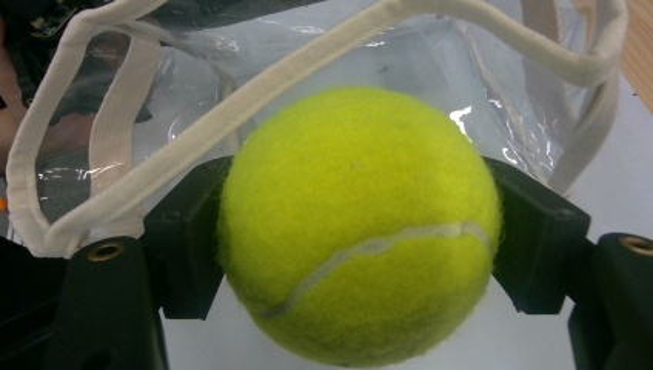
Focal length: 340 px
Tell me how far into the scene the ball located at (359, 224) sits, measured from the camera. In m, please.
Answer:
0.067 m
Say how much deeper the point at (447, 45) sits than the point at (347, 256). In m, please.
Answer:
0.252 m
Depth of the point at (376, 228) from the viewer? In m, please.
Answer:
0.067 m
